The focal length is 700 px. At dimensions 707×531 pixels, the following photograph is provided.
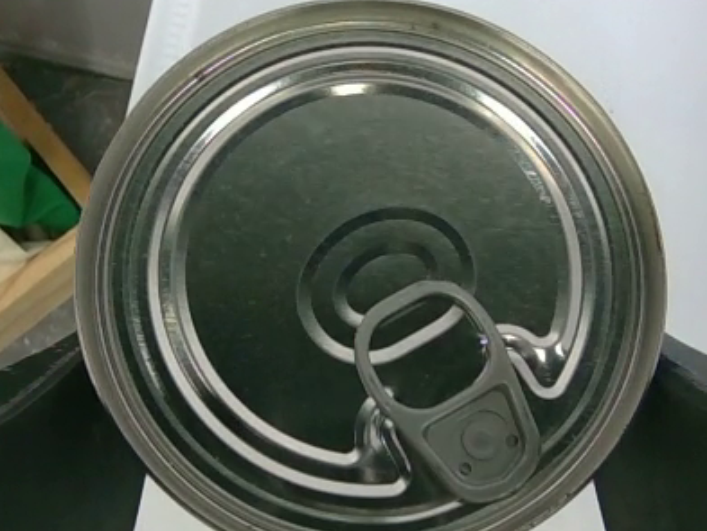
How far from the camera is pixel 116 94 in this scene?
0.579m

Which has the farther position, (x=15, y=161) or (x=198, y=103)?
(x=15, y=161)

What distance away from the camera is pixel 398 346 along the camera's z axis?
103 mm

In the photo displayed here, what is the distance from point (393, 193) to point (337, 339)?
0.076 ft

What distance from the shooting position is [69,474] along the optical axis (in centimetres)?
10.1

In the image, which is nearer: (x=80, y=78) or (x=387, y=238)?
(x=387, y=238)

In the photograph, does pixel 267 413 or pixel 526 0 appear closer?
pixel 267 413

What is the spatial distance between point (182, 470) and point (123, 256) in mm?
31

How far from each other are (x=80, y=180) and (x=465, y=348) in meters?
0.458

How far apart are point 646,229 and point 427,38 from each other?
0.044 meters

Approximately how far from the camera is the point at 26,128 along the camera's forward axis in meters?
0.516

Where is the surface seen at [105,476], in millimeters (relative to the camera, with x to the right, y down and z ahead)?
(-39, 33, 114)

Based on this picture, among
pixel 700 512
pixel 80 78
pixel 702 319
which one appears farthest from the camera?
pixel 80 78

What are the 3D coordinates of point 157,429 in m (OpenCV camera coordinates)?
(-0.027, 0.023, 0.099)

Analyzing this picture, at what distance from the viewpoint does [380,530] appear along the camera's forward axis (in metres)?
0.098

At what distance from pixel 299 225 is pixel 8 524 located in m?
0.053

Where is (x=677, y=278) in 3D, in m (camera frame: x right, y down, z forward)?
(0.100, 0.004, 0.214)

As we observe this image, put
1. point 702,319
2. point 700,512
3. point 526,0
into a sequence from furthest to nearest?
point 526,0
point 702,319
point 700,512

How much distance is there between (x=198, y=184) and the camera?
103 mm

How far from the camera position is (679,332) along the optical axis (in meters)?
0.209

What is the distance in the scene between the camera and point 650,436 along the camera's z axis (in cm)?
10.5

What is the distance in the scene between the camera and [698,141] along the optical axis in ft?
0.744
